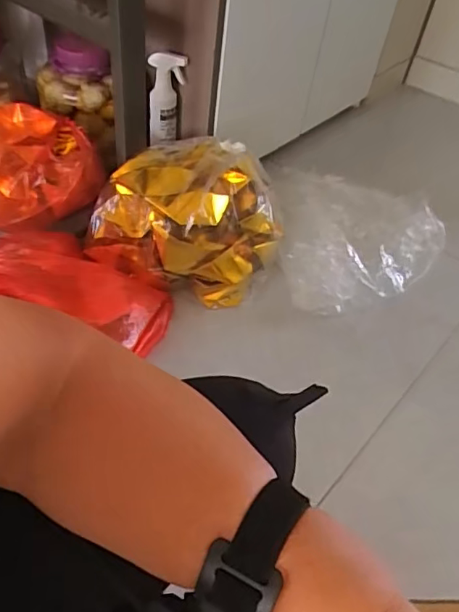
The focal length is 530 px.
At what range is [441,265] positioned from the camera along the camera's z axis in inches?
46.57

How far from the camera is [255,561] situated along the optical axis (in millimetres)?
248

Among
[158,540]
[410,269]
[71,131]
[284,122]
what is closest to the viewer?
[158,540]

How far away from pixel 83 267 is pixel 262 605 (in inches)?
29.56

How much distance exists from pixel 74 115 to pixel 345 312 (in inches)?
26.65

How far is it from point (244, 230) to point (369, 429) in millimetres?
416

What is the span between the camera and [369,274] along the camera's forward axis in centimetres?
108.8

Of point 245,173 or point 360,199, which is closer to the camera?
point 245,173

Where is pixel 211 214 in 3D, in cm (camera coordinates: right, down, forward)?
(-3.3, -16.3, 93.1)

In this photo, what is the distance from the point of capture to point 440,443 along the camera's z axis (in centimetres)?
88.4

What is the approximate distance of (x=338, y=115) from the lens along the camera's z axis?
157.8cm

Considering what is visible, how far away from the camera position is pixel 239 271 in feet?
3.377

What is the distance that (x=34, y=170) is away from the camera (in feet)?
2.994

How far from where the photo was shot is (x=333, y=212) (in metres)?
1.170

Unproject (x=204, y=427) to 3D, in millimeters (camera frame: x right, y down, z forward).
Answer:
(-14, 65, 284)

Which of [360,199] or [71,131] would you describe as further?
[360,199]

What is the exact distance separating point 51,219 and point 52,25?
1.208 ft

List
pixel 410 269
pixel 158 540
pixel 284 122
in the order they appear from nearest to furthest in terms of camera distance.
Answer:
1. pixel 158 540
2. pixel 410 269
3. pixel 284 122

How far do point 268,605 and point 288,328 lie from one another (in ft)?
2.574

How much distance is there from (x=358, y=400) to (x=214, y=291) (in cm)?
32.5

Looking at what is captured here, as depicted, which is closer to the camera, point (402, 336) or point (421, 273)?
point (402, 336)

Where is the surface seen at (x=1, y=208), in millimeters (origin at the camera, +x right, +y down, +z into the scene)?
(-422, -181, 940)

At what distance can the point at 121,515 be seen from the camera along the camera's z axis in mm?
261
